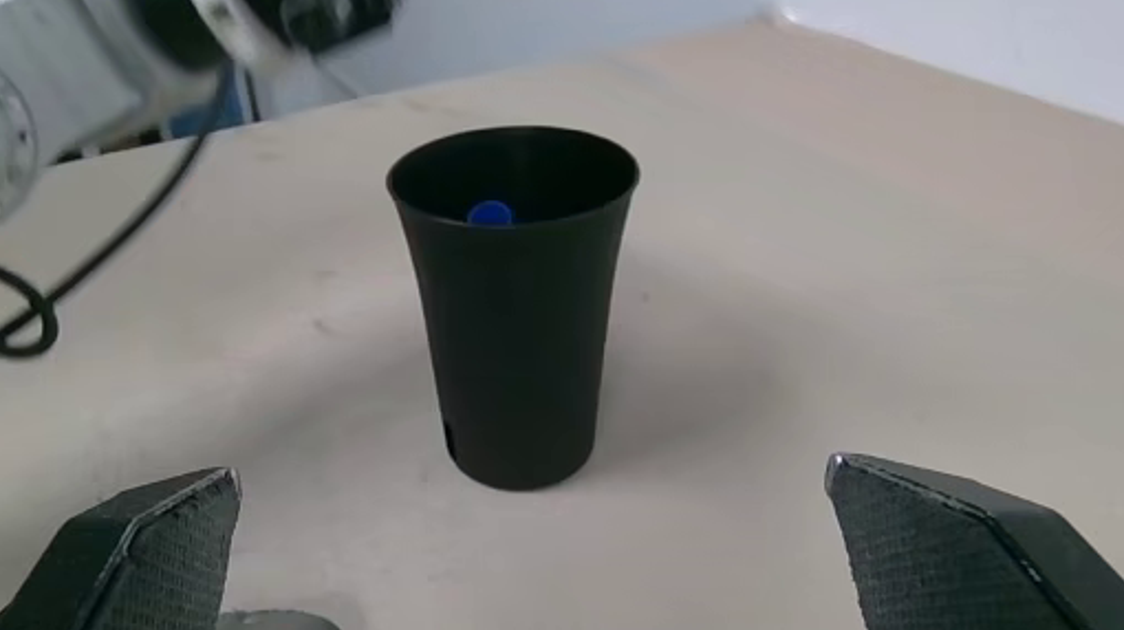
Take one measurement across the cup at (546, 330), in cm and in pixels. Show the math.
Physical span: about 12.8 cm
Opposite edges: (502, 129), (578, 471)
Span in pixels = sqrt((578 - 502)^2 + (471 - 129)^2) = 350 px
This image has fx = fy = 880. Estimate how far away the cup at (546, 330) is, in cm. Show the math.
Distance from the camera = focal length * physical span / span in pixels = 880 * 12.8 / 350 = 32.2 cm
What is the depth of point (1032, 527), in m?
0.073
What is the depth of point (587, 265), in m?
0.277
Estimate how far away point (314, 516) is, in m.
0.332
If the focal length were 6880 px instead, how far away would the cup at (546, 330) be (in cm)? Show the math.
Distance from the camera = focal length * physical span / span in pixels = 6880 * 12.8 / 350 = 251.6 cm
